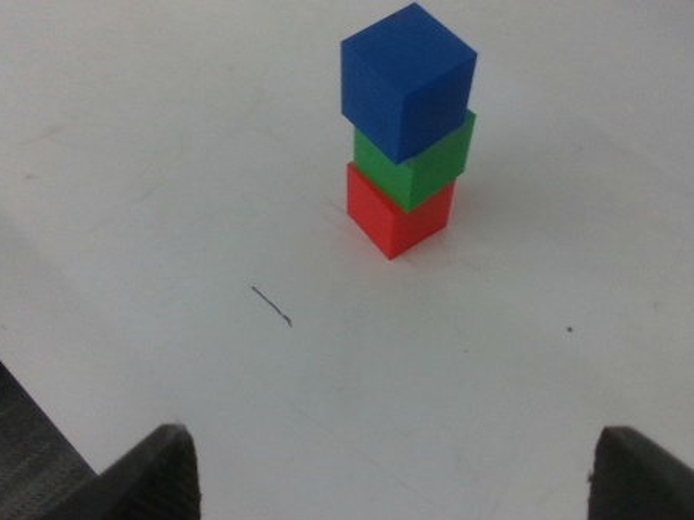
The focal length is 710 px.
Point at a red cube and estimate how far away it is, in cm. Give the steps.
Position in the image: (397, 229)
Opposite edges: (348, 206), (446, 224)
Apparent size = √((446 − 348)² + (224 − 206)²) = 100 px
True size ≈ 6.7 cm
Distance from the camera = focal length × true size ÷ apparent size = 710 × 6.7 ÷ 100 = 47.6 cm
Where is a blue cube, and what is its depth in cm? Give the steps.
Position in the image: (408, 63)
Opposite edges: (359, 32), (456, 129)
Apparent size = √((456 − 359)² + (129 − 32)²) = 137 px
True size ≈ 7.4 cm
Distance from the camera = focal length × true size ÷ apparent size = 710 × 7.4 ÷ 137 = 38.4 cm
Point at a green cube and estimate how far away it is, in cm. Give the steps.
Position in the image: (411, 180)
Opposite edges: (362, 174), (466, 156)
Apparent size = √((466 − 362)² + (174 − 156)²) = 106 px
True size ≈ 6.5 cm
Distance from the camera = focal length × true size ÷ apparent size = 710 × 6.5 ÷ 106 = 43.5 cm
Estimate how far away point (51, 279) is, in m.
0.466
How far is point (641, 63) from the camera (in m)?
0.570
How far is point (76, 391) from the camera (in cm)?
42.7
